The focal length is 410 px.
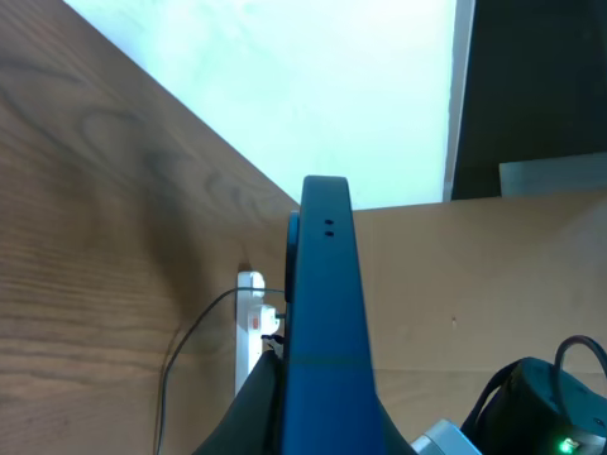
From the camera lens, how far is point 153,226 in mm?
493

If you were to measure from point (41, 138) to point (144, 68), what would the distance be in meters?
0.183

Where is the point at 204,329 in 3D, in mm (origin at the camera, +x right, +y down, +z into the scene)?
(-140, 144, 582)

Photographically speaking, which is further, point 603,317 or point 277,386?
point 603,317

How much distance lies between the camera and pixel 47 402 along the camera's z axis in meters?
0.341

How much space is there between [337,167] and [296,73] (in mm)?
323

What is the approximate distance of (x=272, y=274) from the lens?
85.3 centimetres

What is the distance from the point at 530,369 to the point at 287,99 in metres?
0.447

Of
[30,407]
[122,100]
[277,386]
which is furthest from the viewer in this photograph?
[122,100]

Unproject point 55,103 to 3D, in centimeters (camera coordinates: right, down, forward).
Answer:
(-22.2, -11.2, 37.0)

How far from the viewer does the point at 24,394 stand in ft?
1.063

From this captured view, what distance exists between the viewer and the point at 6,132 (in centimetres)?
32.5

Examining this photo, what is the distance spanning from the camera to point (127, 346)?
43.5 cm

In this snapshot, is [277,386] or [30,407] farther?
[30,407]

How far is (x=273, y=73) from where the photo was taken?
0.509 metres

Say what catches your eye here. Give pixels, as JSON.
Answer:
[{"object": "phone", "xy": [325, 315]}]

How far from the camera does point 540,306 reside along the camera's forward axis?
35.76 inches

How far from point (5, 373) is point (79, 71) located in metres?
0.276
